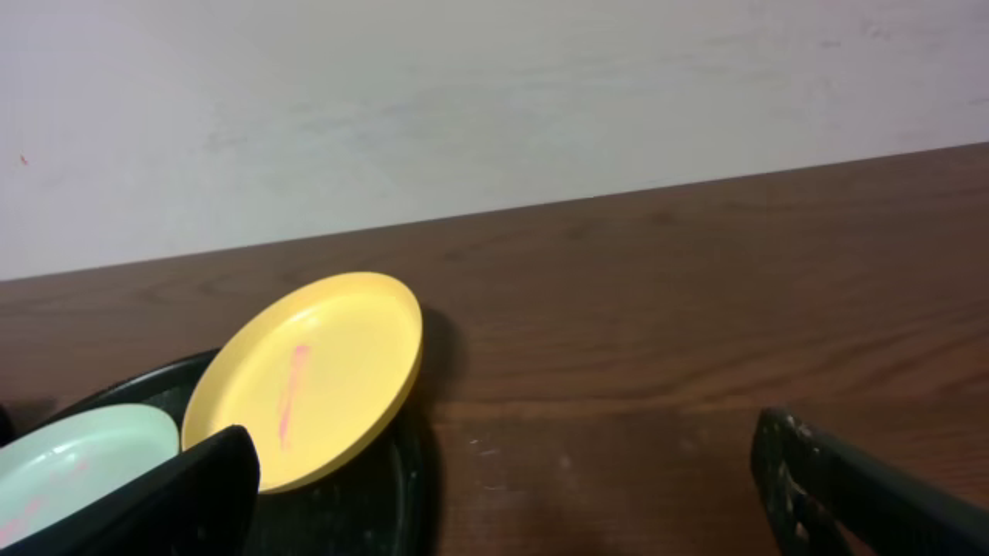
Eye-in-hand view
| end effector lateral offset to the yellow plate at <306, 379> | left 14cm |
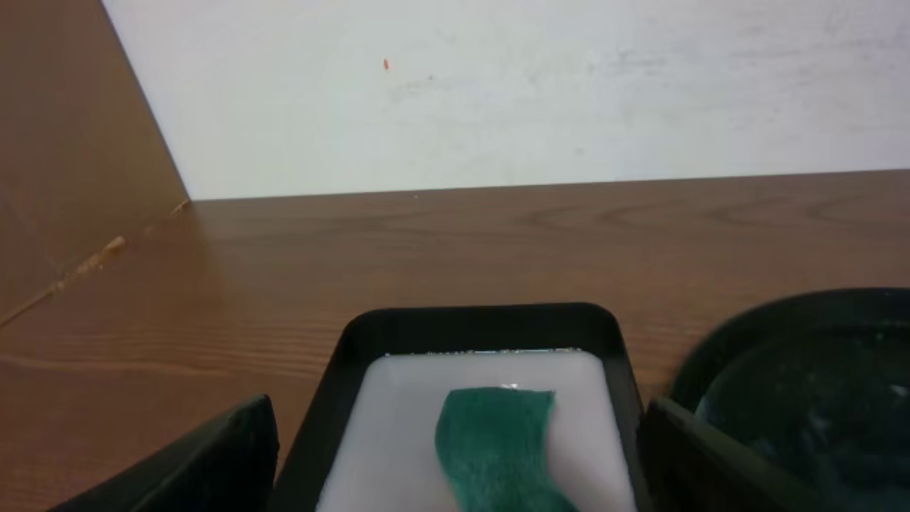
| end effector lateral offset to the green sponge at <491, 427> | right 2cm |
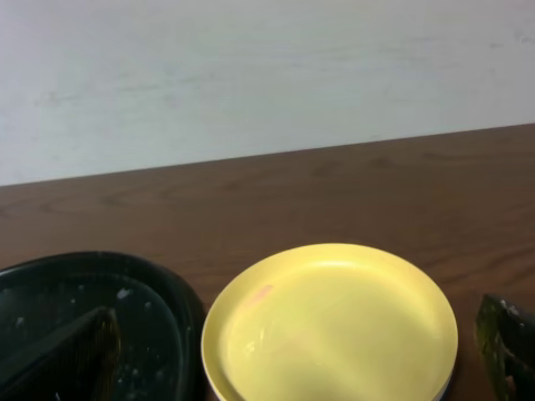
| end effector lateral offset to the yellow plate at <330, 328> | right 3cm |
